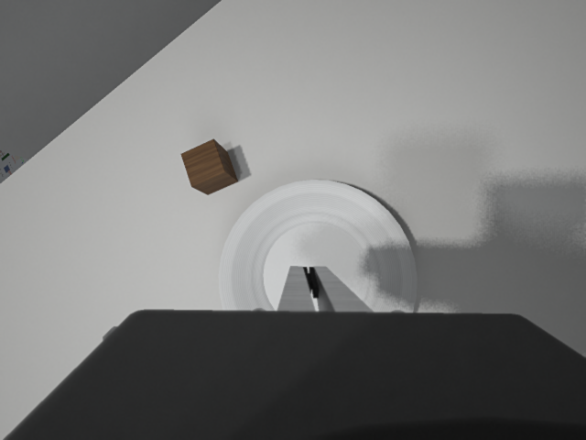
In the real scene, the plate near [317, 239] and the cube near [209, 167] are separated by 4 inches, point to point.
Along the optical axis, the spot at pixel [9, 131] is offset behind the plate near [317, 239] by 11 inches.
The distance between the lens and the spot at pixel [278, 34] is 11 inches.
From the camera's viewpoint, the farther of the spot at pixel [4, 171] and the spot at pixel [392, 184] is the spot at pixel [4, 171].
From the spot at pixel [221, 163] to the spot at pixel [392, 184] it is 5 inches.
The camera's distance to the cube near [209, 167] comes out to 9 inches.
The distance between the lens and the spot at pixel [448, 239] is 9 inches.
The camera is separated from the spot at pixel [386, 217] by 8 inches.
